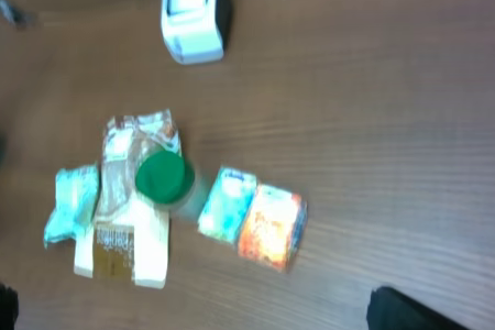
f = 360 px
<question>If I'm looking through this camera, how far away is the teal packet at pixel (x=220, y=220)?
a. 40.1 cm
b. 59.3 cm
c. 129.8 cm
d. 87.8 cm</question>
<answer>a</answer>
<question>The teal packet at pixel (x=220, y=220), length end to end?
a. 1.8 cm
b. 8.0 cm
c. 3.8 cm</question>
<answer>b</answer>
